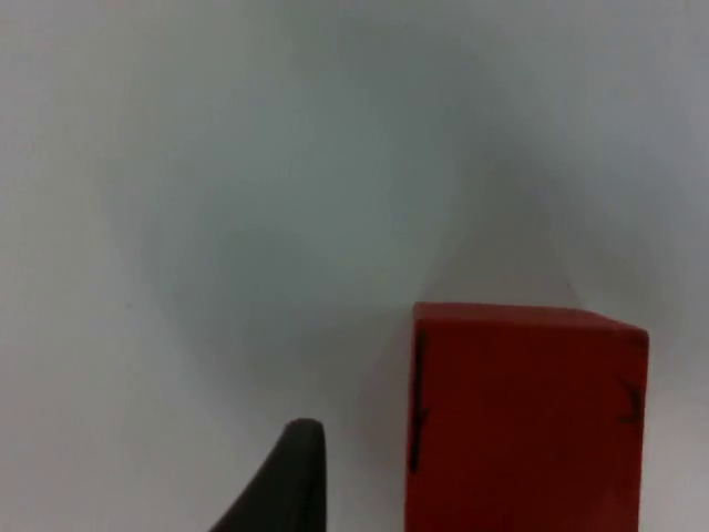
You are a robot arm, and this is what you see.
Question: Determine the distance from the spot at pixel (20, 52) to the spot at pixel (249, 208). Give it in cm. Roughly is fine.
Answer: ~9 cm.

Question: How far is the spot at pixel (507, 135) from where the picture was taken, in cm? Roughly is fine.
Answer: ~21 cm.

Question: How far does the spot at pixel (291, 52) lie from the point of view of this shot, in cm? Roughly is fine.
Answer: ~22 cm.

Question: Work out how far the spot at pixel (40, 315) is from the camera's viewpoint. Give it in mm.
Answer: ~221 mm.

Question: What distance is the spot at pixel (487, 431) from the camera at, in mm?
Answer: ~151 mm.

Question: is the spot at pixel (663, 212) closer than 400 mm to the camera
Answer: Yes.

